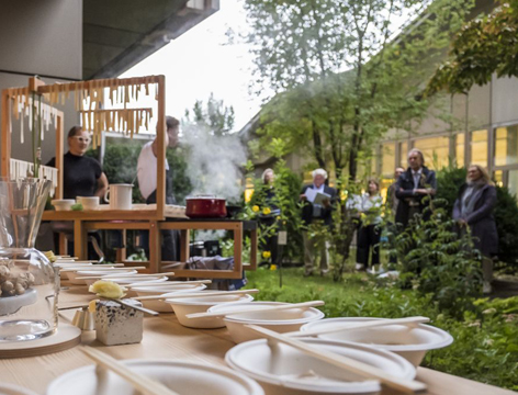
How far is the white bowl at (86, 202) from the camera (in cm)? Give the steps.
Opposite edges: (76, 201), (99, 201)
True size ≈ 13.9 cm
Size in the image = 99 − 76 = 23 px
Focal length ≈ 560 px
Depth = focal length × true size / size in the image = 560 × 13.9 / 23 = 338.4 cm
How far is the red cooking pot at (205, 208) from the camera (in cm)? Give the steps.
Opposite edges: (185, 207), (226, 206)
True size ≈ 24.0 cm
Size in the image = √((226 − 185)² + (207 − 206)²) = 41 px
Depth = focal length × true size / size in the image = 560 × 24.0 / 41 = 327.8 cm
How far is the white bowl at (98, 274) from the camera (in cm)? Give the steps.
Opposite edges: (67, 276), (137, 272)
True size ≈ 17.7 cm
Size in the image = √((137 − 67)² + (276 − 272)²) = 70 px
Depth = focal length × true size / size in the image = 560 × 17.7 / 70 = 141.6 cm
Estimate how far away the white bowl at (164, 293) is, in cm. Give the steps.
Opposite edges: (132, 290), (206, 286)
True size ≈ 14.2 cm
Size in the image = √((206 − 132)² + (290 − 286)²) = 74 px
Depth = focal length × true size / size in the image = 560 × 14.2 / 74 = 107.5 cm
